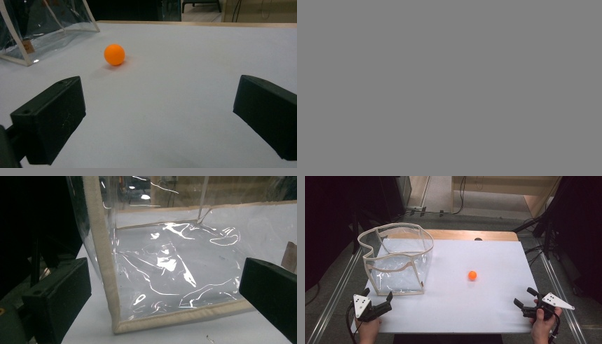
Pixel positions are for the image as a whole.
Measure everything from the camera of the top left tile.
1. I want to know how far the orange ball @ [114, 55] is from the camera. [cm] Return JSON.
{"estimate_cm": 28.2}
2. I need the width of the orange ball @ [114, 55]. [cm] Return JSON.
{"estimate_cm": 3.9}
